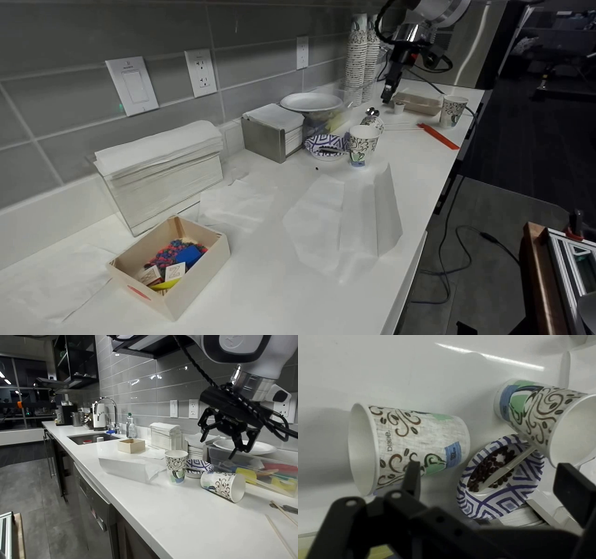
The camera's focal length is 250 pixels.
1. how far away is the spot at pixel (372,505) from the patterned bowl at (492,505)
33 cm
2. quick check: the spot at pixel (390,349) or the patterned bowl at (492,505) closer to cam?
the spot at pixel (390,349)
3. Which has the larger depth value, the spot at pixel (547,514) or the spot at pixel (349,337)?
the spot at pixel (547,514)
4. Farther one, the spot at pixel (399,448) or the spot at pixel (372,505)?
the spot at pixel (399,448)
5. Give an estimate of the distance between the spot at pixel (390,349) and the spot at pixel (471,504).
25 cm
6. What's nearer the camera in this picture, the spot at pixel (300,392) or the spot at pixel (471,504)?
the spot at pixel (300,392)
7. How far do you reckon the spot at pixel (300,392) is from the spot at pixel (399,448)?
11 cm
